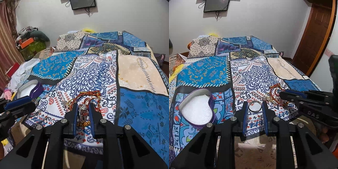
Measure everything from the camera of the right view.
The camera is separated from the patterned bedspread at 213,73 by twenty-seven centimetres.
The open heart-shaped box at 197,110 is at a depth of fourteen centimetres.
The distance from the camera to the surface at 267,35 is one hundred forty-five centimetres.
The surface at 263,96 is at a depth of nineteen centimetres.
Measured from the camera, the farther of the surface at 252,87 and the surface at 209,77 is the surface at 209,77.
